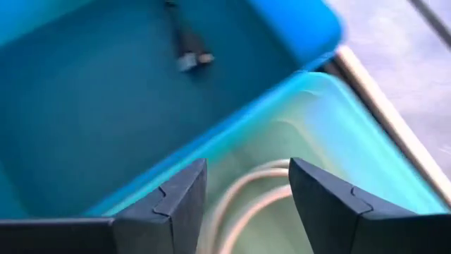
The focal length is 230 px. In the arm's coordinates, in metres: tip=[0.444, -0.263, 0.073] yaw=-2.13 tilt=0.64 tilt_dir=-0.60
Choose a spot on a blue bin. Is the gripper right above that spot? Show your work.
Blue bin: at (84, 106)
Spot straight below the gripper: (242, 175)
Gap right in the picture ≈ -0.129 m
Gap up in the picture ≈ 0.056 m
Picture right, in the arm's axes = (cos(yaw), sin(yaw)) = (cos(-2.13), sin(-2.13)) = (-0.531, -0.848)
Picture up, in the arm's axes = (-sin(yaw), cos(yaw)) = (0.848, -0.531)
Move = gap right * picture right + gap up * picture up = -0.129 * (-0.531, -0.848) + 0.056 * (0.848, -0.531) = (0.116, 0.080) m
Goal = tip + move = (0.444, -0.263) + (0.116, 0.080) = (0.560, -0.183) m
Distance to move = sqrt(0.116^2 + 0.080^2) = 0.141 m
Lined up (within 0.02 m)? 0.141 >= 0.02, so no
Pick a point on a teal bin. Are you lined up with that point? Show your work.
Teal bin: at (345, 140)
Spot straight below the gripper: (242, 175)
Gap right in the picture ≈ 0.065 m
Gap up in the picture ≈ 0.020 m
Picture right, in the arm's axes = (cos(yaw), sin(yaw)) = (cos(-2.13), sin(-2.13)) = (-0.531, -0.848)
Picture up, in the arm's axes = (-sin(yaw), cos(yaw)) = (0.848, -0.531)
Move = gap right * picture right + gap up * picture up = 0.065 * (-0.531, -0.848) + 0.020 * (0.848, -0.531) = (-0.018, -0.066) m
Goal = tip + move = (0.444, -0.263) + (-0.018, -0.066) = (0.426, -0.329) m
Distance to move = sqrt((-0.018)^2 + (-0.066)^2) = 0.068 m
Lined up (within 0.02 m)? 0.068 >= 0.02, so no
